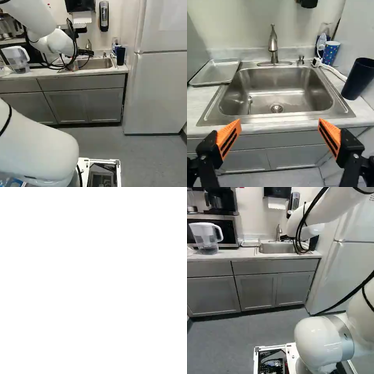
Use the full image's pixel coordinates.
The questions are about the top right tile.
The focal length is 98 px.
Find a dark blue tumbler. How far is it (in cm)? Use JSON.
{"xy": [361, 78], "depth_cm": 37.2}
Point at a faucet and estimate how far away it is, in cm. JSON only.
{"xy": [273, 43], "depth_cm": 45.6}
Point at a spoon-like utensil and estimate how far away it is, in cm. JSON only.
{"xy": [249, 103], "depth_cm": 72.6}
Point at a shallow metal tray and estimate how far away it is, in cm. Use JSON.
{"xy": [219, 71], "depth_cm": 64.8}
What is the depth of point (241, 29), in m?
0.66
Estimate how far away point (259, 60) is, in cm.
77.2
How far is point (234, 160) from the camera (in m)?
0.63
